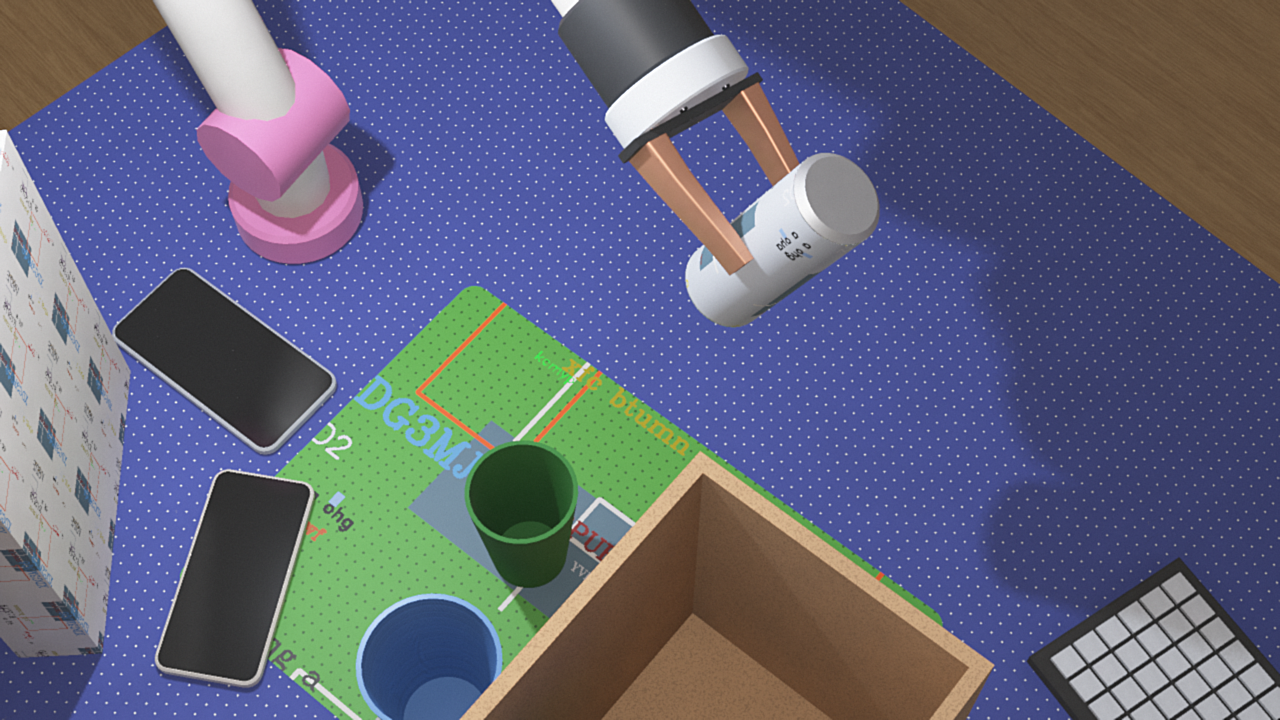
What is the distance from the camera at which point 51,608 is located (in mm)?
1104

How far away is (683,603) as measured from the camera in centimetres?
114.9

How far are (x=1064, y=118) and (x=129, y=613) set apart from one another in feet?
5.74

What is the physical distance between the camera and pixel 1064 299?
1312mm

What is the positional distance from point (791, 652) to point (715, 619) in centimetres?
7.1

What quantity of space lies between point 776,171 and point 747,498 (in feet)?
0.61

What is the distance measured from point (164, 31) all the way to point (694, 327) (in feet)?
1.67

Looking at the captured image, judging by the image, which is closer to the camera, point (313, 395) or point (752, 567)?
point (752, 567)

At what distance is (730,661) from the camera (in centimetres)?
117.1

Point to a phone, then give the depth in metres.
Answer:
(235,579), 1.193 metres

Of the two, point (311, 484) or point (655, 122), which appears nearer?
point (655, 122)

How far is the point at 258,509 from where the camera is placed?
1219 millimetres

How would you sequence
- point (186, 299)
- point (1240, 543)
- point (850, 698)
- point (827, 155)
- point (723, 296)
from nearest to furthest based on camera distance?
point (827, 155)
point (723, 296)
point (850, 698)
point (1240, 543)
point (186, 299)

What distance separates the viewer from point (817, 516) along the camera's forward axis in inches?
48.27

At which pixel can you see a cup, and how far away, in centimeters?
[523,508], 120.5 centimeters

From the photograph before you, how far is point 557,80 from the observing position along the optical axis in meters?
1.41

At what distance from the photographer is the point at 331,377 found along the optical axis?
1270mm

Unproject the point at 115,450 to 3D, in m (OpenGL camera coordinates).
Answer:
(-0.365, -0.063, -1.231)

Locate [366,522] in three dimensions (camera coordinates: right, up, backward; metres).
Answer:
(-0.189, -0.112, -1.223)
